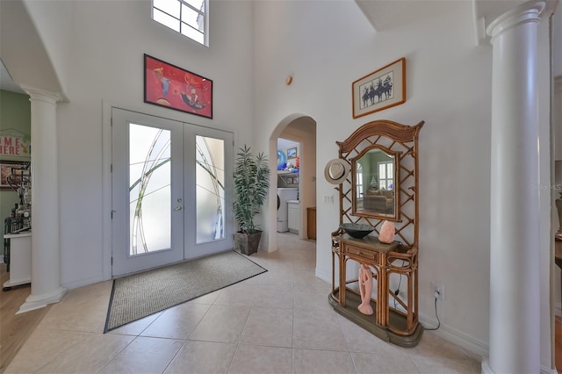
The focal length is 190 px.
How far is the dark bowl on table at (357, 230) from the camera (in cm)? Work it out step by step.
Edges: (340, 226), (374, 230)
True size ≈ 33.4 cm
Size in the image = √((374 − 340)² + (230 − 226)²) = 34 px
Depth = focal length × true size ÷ size in the image = 190 × 33.4 ÷ 34 = 186.6 cm
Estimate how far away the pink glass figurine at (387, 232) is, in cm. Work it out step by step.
Edges: (387, 220), (387, 243)
True size ≈ 20.3 cm
Size in the image = 243 − 220 = 23 px
Depth = focal length × true size ÷ size in the image = 190 × 20.3 ÷ 23 = 167.7 cm
